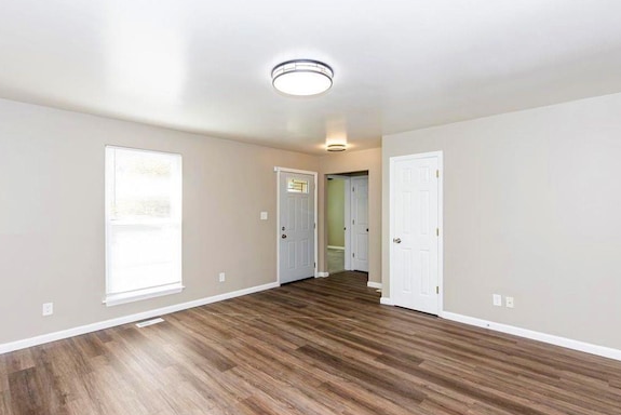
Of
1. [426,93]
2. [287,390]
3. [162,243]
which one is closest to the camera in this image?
[287,390]

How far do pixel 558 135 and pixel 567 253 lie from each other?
4.04ft

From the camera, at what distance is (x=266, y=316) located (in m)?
4.23

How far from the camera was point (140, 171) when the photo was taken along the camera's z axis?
13.8ft

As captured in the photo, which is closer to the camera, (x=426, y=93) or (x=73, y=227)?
(x=426, y=93)

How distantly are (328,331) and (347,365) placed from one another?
0.85 meters

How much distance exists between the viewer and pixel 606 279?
313 centimetres

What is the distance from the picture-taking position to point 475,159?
13.0 feet

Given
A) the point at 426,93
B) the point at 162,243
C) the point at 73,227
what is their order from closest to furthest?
the point at 426,93 < the point at 73,227 < the point at 162,243

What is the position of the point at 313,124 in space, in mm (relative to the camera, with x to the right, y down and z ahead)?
(43, -1070, 4128)

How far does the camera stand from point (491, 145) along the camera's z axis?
383 cm

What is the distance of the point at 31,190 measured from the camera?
332 centimetres

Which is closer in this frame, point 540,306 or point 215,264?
point 540,306

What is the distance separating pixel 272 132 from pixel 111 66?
2.32m

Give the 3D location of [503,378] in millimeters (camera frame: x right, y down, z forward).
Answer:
(1617, 1430, 2693)

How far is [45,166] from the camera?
11.2 ft

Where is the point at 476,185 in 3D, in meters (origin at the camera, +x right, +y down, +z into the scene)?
(2.06, -0.28, 3.97)

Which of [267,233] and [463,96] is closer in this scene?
[463,96]

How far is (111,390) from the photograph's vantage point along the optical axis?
250cm

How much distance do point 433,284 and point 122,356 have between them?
146 inches

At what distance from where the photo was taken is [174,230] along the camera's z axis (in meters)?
4.50

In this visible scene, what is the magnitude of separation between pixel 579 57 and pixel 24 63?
4112mm

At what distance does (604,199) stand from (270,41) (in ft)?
11.3
